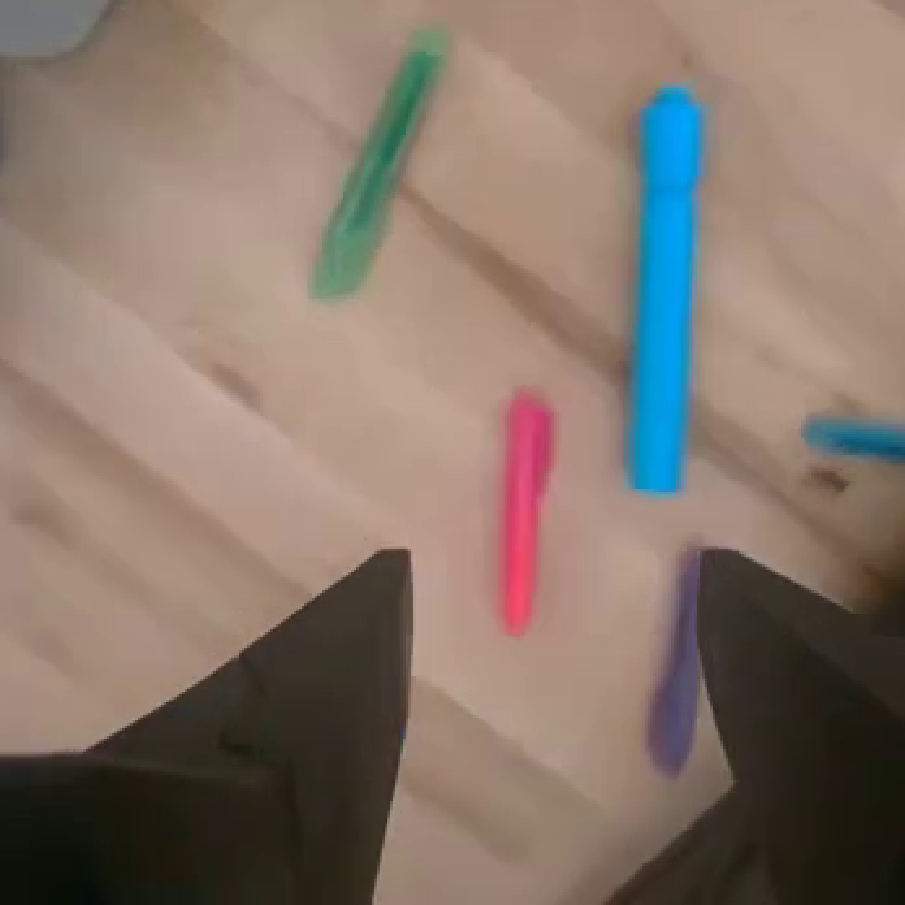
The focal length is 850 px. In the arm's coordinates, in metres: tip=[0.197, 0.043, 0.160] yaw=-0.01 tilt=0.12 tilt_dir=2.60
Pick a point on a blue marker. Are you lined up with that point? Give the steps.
Blue marker: at (672, 126)
Spot straight below the gripper: (574, 343)
Error right in the picture ≈ 0.026 m
Error up in the picture ≈ 0.066 m
Picture right, in the arm's axes = (cos(yaw), sin(yaw)) = (cos(-0.01), sin(-0.01)) = (1.000, -0.010)
Picture up, in the arm's axes = (-sin(yaw), cos(yaw)) = (0.010, 1.000)
Move = error right × picture right + error up × picture up = 0.026 × (1.000, -0.010) + 0.066 × (0.010, 1.000) = (0.027, 0.066) m
New position = tip + move = (0.197, 0.043) + (0.027, 0.066) = (0.224, 0.109) m
Distance to move = √(0.027² + 0.066²) = 0.071 m
Lined up (within 0.02 m)? 0.071 ≥ 0.02, so no
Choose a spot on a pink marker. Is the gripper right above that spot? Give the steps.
Pink marker: at (526, 414)
Spot straight below the gripper: (574, 343)
Error right in the picture ≈ -0.015 m
Error up in the picture ≈ -0.023 m
Picture right, in the arm's axes = (cos(yaw), sin(yaw)) = (cos(-0.01), sin(-0.01)) = (1.000, -0.010)
Picture up, in the arm's axes = (-sin(yaw), cos(yaw)) = (0.010, 1.000)
Move = error right × picture right + error up × picture up = -0.015 × (1.000, -0.010) + (-0.023) × (0.010, 1.000) = (-0.015, -0.023) m
New position = tip + move = (0.197, 0.043) + (-0.015, -0.023) = (0.182, 0.020) m
Distance to move = √((-0.015)² + (-0.023)²) = 0.027 m
Lined up (within 0.02 m)? 0.027 ≥ 0.02, so no
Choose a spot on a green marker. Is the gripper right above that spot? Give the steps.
Green marker: at (370, 185)
Spot straight below the gripper: (574, 343)
Error right in the picture ≈ -0.064 m
Error up in the picture ≈ 0.049 m
Picture right, in the arm's axes = (cos(yaw), sin(yaw)) = (cos(-0.01), sin(-0.01)) = (1.000, -0.010)
Picture up, in the arm's axes = (-sin(yaw), cos(yaw)) = (0.010, 1.000)
Move = error right × picture right + error up × picture up = -0.064 × (1.000, -0.010) + 0.049 × (0.010, 1.000) = (-0.064, 0.050) m
New position = tip + move = (0.197, 0.043) + (-0.064, 0.050) = (0.133, 0.093) m
Distance to move = √((-0.064)² + 0.050²) = 0.081 m
Lined up (within 0.02 m)? 0.081 ≥ 0.02, so no
